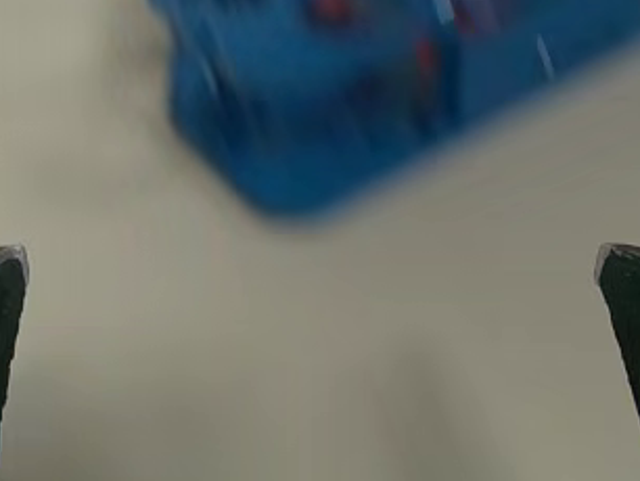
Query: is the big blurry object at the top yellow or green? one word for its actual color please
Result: blue
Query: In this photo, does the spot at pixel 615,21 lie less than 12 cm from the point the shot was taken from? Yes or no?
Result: No
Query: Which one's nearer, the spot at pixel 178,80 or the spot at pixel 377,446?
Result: spot at pixel 377,446
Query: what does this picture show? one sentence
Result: a blurry view from a gripper, with a blue plastic-looking object with some red bits at the top, over a plain pale surface.
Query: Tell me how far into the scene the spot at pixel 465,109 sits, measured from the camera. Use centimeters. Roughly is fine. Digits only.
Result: 23
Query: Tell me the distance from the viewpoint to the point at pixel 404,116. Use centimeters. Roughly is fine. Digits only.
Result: 22
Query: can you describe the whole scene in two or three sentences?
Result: two dark gripper fingers with greyish tips stick in from the left and right edges, spread wide apart with nothing between them. below and behind them is a plain beige-grey surface with some soft shadows. at the top there's a blurry blue object, maybe a bin or tray, with a few red spots, partly cut off by the edge of the frame.
